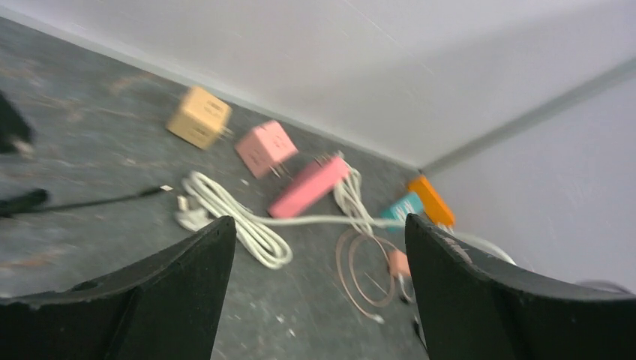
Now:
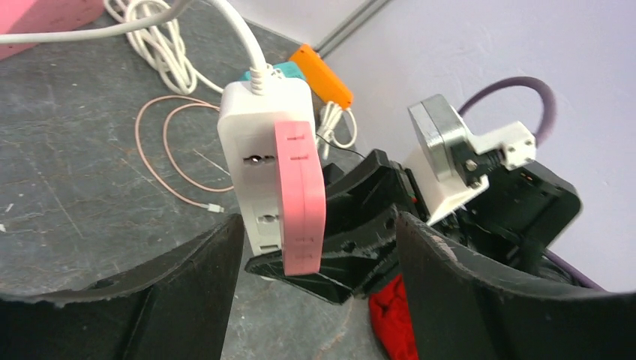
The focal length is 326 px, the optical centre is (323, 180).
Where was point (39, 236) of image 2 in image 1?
[306, 339]
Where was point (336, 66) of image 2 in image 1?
[439, 188]
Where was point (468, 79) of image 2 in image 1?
[559, 222]
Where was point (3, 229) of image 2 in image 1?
[293, 334]
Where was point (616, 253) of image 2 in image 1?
out of view
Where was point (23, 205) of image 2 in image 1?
[298, 318]
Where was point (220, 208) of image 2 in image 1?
[381, 318]
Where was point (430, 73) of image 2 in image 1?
[524, 209]
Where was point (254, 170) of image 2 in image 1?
hidden
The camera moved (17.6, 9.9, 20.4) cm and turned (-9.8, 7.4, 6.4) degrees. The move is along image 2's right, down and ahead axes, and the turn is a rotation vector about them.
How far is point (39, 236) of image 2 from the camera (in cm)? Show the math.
Match in image 1: (306, 339)
Lens distortion: small
Corrected for the turn = (306, 339) rotated by (9.8, -7.4, -6.4) degrees = (280, 279)
Parallax in x = 280 - 39 = 241 px
Pixels from centre = 280 - 323 = -43 px
Depth = (focal length * move right - pixels from centre * move ahead) / parallax = (326 * 17.6 - (-43) * 20.4) / 241 = (5737.6 - (-877.2)) / 241 = 6614.8 / 241 = 27.4 cm
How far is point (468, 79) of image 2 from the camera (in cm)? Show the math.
Match in image 1: (559, 222)
Lens distortion: small
Corrected for the turn = (559, 222) rotated by (9.8, -7.4, -6.4) degrees = (500, 143)
Parallax in y = 143 - 79 = 64 px
Pixels from centre = 143 - 180 = -37 px
Depth = (focal length * move down - pixels from centre * move ahead) / parallax = (326 * 9.9 - (-37) * 20.4) / 64 = (3227.4 - (-754.8)) / 64 = 3982.2 / 64 = 62.2 cm
